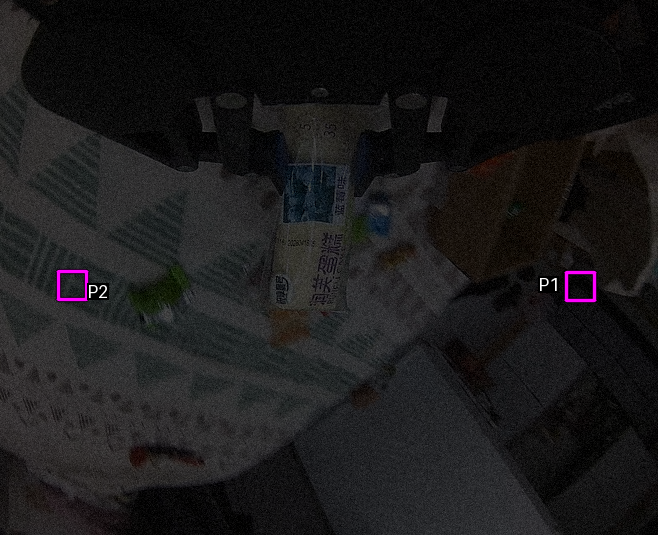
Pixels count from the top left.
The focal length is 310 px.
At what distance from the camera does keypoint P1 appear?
Looks like 219.4 centimetres.
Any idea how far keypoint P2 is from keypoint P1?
Approximately 341.4 centimetres.
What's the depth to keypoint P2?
20.2 centimetres.
